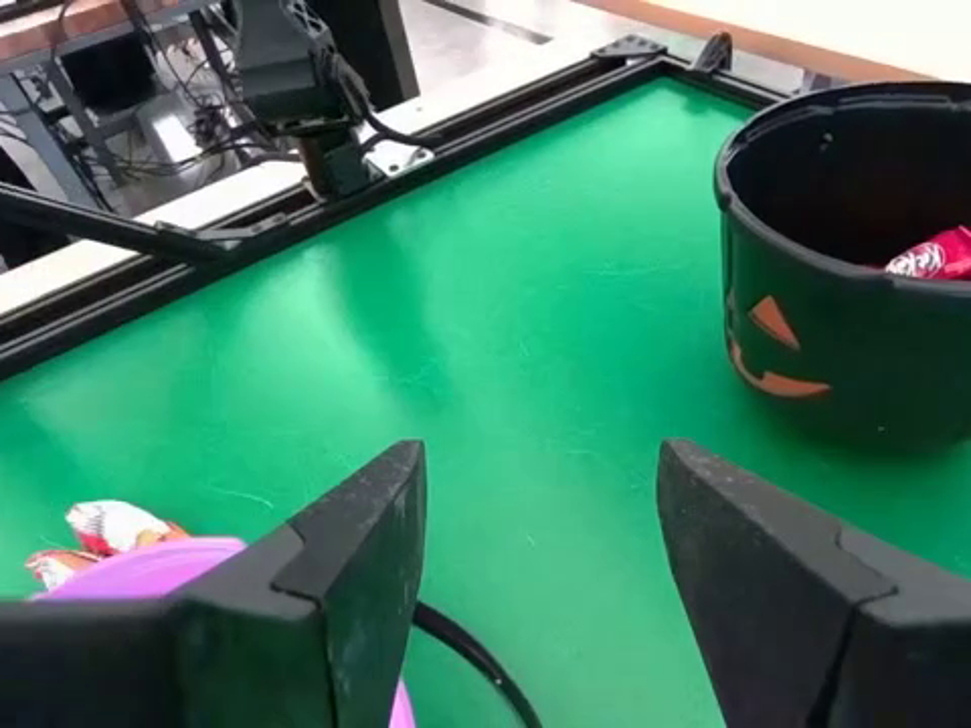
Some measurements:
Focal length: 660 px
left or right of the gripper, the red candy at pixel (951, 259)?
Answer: right
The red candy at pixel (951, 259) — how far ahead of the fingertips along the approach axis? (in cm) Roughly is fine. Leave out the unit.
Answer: 26
